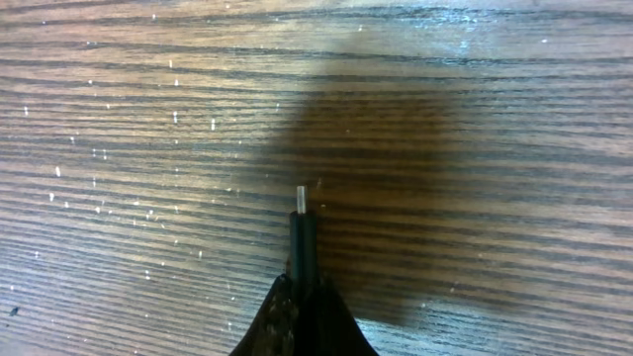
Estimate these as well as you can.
Question: What's the depth of the surface at (490, 251) in this frame?
Answer: about 0.083 meters

Question: Depth of the surface at (540, 330) from the viewer?
Answer: about 0.085 meters

Question: What distance separates the surface at (493, 225) from the camera?
Answer: about 0.082 meters

